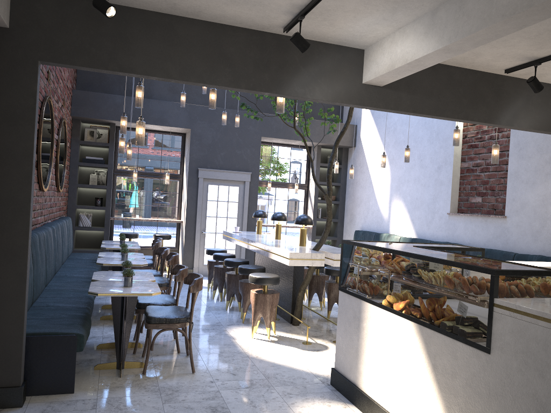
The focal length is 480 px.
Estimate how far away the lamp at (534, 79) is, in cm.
425.3
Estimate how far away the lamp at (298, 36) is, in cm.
353.3
